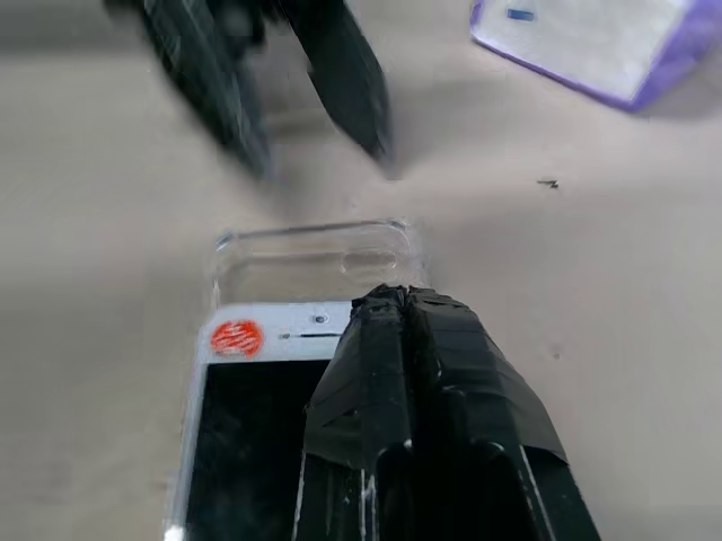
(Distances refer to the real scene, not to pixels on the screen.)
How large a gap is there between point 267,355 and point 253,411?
0.045ft

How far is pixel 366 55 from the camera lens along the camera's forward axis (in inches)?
5.93

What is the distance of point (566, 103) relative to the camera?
19.4 centimetres

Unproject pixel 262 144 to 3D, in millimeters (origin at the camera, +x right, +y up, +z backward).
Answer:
(-26, 35, -125)

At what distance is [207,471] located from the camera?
0.09 meters

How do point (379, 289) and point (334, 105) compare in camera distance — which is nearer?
point (379, 289)

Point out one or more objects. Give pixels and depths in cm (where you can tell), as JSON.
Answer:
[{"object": "clear plastic phone case", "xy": [317, 253]}, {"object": "white smartphone", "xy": [244, 438], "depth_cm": 9.7}]

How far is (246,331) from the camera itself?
0.11 m

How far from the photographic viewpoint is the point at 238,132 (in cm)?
11.7

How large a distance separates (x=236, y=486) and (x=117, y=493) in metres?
0.03

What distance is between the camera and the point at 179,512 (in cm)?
8.8

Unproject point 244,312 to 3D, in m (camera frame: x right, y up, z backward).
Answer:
(-0.028, -0.011, -0.114)

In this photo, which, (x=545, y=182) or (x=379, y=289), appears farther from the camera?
(x=545, y=182)

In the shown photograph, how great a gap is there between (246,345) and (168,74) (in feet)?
0.24

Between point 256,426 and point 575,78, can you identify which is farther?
point 575,78

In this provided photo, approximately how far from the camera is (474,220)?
0.478ft

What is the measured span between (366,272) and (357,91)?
6.4 centimetres

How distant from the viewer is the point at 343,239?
0.456ft
